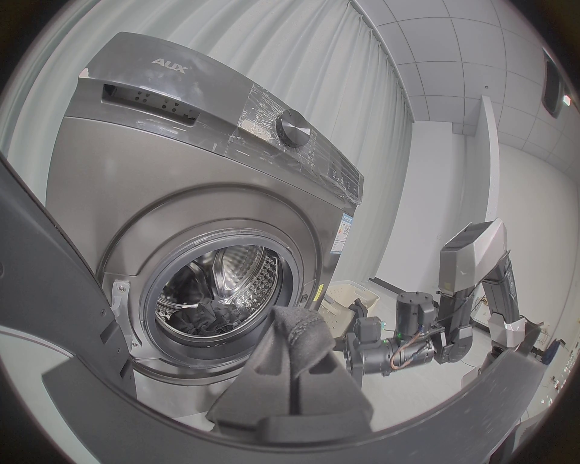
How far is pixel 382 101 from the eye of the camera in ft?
3.747

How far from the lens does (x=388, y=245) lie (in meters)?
2.170

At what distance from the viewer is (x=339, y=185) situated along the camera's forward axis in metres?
0.321

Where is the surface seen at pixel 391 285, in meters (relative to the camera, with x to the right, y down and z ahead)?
(1.552, 0.832, 2.073)

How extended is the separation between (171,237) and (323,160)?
0.917 feet

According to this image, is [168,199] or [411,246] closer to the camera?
[168,199]

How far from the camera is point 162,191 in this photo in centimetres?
14.1

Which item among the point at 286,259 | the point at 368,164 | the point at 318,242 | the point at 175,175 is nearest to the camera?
the point at 175,175

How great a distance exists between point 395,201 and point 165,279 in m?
2.470

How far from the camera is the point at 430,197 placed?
5.882ft

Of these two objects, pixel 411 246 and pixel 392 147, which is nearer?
pixel 392 147

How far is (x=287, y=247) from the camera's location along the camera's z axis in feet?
0.973

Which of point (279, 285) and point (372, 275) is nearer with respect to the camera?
point (279, 285)

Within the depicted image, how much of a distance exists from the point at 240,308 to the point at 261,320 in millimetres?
160

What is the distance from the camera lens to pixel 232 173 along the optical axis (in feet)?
0.610

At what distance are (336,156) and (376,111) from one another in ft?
4.606

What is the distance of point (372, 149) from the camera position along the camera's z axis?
118.9cm

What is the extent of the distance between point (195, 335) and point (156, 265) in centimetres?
26.4

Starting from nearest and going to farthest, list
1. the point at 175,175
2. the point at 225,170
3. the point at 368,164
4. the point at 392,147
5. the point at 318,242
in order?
the point at 175,175
the point at 225,170
the point at 318,242
the point at 368,164
the point at 392,147

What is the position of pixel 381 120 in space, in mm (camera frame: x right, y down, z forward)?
(887, -1070, 1186)

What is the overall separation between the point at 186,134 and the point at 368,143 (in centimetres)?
138.9

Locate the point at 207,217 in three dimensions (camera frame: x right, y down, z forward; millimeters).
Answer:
(-109, -17, 194)

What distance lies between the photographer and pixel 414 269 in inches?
74.40
